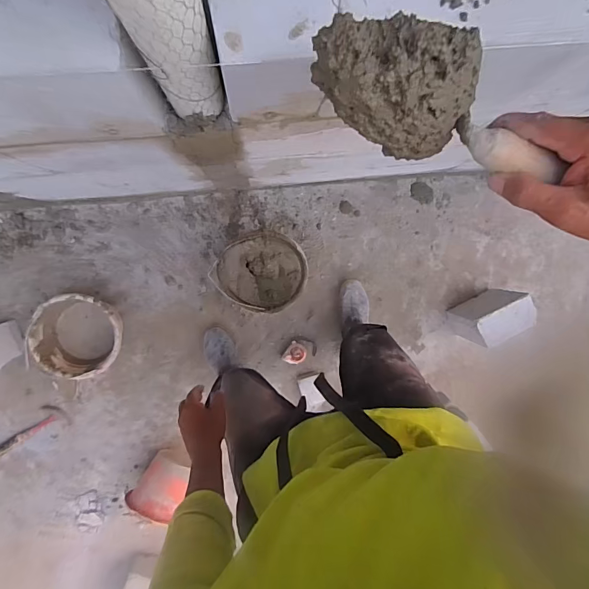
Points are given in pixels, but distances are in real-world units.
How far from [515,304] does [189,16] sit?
1180mm

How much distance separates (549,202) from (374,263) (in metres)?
1.056

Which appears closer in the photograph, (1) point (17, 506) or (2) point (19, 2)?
(2) point (19, 2)

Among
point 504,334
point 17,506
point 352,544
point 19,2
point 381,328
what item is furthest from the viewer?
point 17,506

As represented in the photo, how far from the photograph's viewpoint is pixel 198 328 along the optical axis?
1309mm

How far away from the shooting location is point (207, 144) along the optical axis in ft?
2.156

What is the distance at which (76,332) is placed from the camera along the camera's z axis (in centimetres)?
118.0

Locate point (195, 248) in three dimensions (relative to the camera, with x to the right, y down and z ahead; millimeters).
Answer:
(-328, -152, 1287)

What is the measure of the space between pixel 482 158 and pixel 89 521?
167.4cm

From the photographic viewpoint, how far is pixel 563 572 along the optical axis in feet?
0.648

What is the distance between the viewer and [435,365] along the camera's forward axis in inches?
55.10

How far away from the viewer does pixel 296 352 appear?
1.324 metres

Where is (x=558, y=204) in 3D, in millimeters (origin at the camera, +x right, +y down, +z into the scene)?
(193, -66, 286)

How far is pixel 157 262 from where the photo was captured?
1270mm

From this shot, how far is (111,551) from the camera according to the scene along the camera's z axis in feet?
4.608

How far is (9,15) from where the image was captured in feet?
1.254

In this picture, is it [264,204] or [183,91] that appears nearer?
[183,91]

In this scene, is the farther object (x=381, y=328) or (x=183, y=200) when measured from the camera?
(x=183, y=200)

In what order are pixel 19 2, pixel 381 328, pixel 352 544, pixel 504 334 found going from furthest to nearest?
pixel 504 334, pixel 381 328, pixel 19 2, pixel 352 544

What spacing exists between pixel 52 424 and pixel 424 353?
1.301 m

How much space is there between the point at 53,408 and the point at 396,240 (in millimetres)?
1283

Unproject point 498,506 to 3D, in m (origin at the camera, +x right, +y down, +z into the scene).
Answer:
(0.138, 0.143, 0.264)

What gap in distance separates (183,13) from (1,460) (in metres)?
1.546
